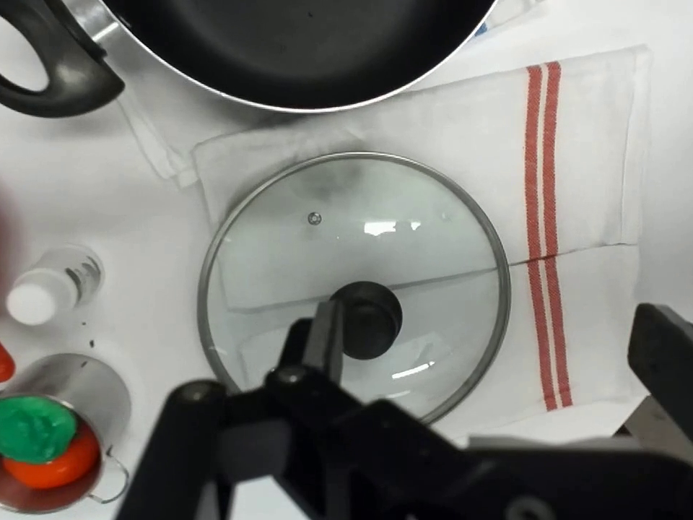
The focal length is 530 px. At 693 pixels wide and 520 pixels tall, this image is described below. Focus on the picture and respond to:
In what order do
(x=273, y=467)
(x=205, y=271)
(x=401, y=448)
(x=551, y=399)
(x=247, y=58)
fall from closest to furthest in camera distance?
(x=401, y=448), (x=273, y=467), (x=247, y=58), (x=205, y=271), (x=551, y=399)

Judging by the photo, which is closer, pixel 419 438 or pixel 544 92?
pixel 419 438

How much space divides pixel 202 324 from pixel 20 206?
15.3 centimetres

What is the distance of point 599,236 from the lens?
1.399ft

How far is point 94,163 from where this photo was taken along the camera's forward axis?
0.398 meters

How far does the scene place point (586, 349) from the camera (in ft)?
1.478

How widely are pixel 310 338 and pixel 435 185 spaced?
29.9 cm

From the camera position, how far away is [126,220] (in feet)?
1.339

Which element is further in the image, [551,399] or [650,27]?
[551,399]

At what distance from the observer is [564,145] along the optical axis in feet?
1.344

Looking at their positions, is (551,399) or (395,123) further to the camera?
(551,399)

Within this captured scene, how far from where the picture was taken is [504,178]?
0.414 metres

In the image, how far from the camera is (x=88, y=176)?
400 mm

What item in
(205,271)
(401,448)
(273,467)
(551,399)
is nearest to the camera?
(401,448)

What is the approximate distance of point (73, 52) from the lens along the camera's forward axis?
301 mm

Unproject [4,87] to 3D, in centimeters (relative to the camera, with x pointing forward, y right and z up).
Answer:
(30.9, -18.9, 9.6)

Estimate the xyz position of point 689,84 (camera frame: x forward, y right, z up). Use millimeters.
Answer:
(410, 277, 142)

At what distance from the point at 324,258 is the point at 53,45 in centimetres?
21.8

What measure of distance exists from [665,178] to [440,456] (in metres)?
0.434

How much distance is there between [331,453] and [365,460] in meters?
0.011

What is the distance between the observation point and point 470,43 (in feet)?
1.299

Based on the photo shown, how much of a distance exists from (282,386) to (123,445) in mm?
393

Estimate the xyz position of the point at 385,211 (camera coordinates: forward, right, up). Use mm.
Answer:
(414, 31, 38)
